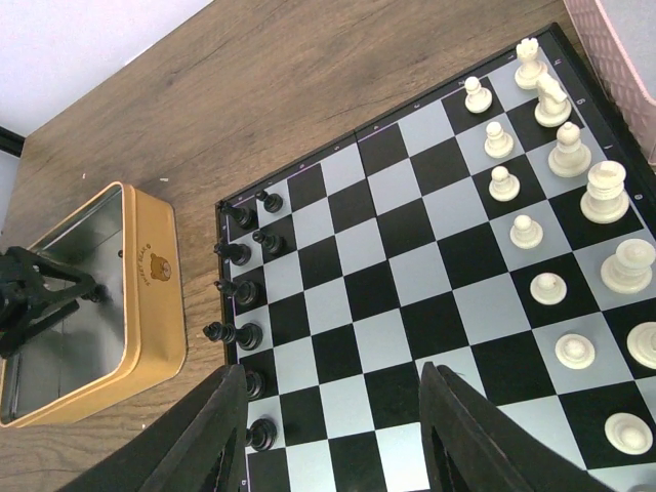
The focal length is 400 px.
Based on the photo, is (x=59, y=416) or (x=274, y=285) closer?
(x=274, y=285)

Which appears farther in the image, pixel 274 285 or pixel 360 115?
pixel 360 115

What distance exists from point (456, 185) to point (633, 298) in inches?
4.20

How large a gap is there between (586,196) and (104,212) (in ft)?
1.37

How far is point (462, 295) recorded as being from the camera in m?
0.22

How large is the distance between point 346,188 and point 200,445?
234mm

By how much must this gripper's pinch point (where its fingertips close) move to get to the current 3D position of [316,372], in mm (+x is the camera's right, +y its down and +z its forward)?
(-8, 46, 159)

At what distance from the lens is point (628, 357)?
177mm

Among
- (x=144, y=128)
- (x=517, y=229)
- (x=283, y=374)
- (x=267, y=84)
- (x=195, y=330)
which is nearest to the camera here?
(x=517, y=229)

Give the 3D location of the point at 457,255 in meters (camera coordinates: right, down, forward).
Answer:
(0.076, 0.006, 0.230)

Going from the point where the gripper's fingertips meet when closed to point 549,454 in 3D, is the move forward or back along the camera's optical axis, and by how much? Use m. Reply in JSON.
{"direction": "back", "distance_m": 0.039}

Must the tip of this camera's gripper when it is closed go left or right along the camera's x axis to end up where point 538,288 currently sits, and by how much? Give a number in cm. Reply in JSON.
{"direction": "right", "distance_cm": 10.2}

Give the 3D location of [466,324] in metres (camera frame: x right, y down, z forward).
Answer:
(0.076, 0.043, 0.216)

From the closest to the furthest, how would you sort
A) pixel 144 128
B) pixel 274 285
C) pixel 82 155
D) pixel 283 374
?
pixel 283 374, pixel 274 285, pixel 144 128, pixel 82 155

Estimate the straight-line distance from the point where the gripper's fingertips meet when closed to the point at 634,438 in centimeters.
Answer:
14.4

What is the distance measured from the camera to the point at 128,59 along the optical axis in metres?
0.60

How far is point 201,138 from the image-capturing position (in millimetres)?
424

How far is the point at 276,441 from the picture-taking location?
25.5 centimetres

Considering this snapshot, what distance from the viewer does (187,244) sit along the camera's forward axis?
1.256 feet

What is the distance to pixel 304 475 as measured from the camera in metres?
0.24

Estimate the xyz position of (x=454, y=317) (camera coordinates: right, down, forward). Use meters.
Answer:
(0.071, 0.039, 0.220)

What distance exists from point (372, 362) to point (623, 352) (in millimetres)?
124

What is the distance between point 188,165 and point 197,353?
0.652ft

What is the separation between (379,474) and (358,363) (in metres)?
0.06

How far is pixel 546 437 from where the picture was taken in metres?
0.18

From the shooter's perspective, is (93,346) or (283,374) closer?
(283,374)

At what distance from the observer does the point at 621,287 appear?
0.18 m
